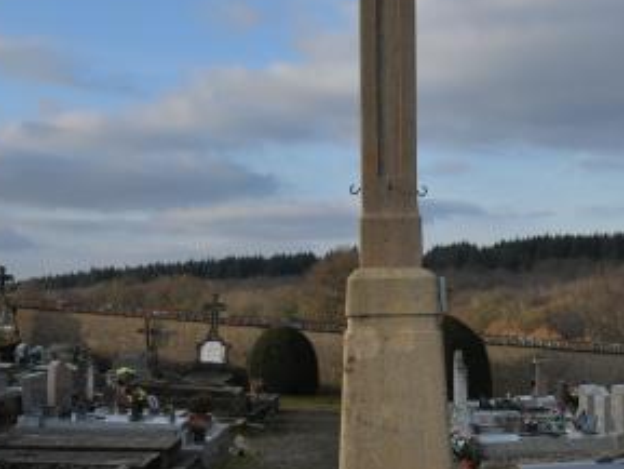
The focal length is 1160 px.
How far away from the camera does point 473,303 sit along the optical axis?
52.0 metres

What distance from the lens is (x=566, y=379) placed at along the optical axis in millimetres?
27385

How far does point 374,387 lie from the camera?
5.18 m

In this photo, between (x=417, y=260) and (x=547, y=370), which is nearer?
(x=417, y=260)

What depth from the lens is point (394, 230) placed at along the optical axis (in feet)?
17.5

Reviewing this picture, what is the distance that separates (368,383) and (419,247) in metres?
0.67

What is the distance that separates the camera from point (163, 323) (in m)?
33.3

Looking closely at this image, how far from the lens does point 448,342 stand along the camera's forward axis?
87.7 feet

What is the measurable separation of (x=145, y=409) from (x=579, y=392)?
8307 millimetres

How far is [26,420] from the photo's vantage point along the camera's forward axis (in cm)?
1824

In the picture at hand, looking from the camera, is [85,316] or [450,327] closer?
[450,327]

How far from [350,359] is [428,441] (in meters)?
0.51

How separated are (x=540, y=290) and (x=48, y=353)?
39497mm

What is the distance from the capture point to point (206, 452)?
16643 millimetres

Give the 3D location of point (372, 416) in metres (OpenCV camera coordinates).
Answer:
(0.27, 0.81, 5.19)

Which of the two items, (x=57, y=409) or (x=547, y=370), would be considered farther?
(x=547, y=370)

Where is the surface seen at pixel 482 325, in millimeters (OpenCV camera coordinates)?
(6428, 3416, 43436)

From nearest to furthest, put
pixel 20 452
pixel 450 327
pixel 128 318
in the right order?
pixel 20 452, pixel 450 327, pixel 128 318

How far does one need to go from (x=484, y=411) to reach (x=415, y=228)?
14996mm

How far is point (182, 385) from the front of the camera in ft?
79.9

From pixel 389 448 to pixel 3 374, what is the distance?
15.6 metres

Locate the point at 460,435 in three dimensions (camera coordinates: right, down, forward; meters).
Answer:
(2.20, 2.96, 17.07)

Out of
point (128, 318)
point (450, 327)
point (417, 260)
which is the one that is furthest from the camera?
point (128, 318)
